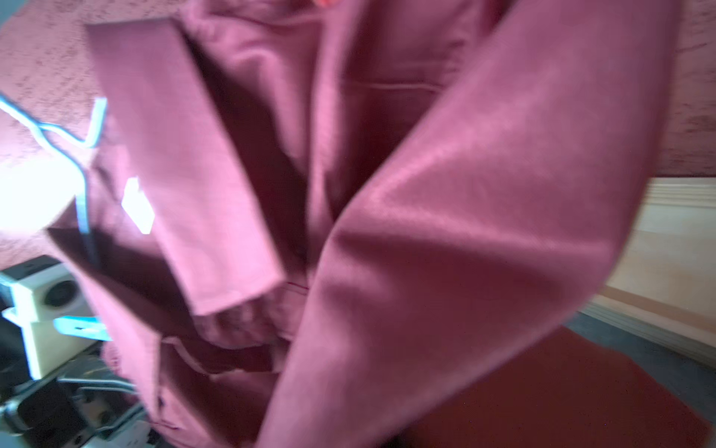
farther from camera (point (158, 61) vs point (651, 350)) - Point (651, 350)
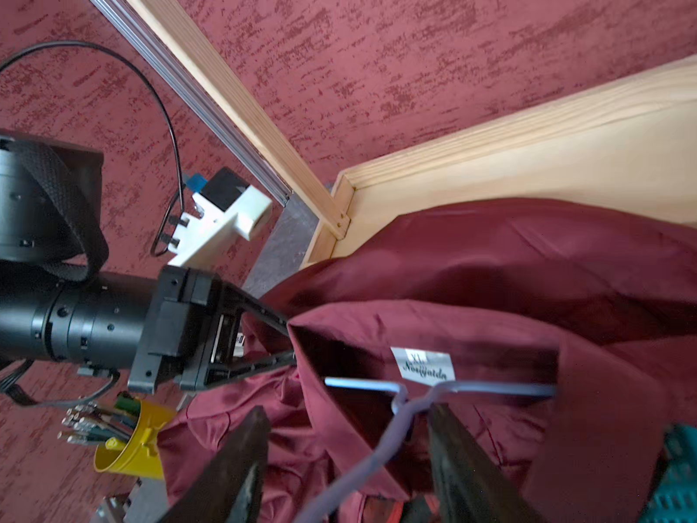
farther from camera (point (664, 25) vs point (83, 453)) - Point (83, 453)
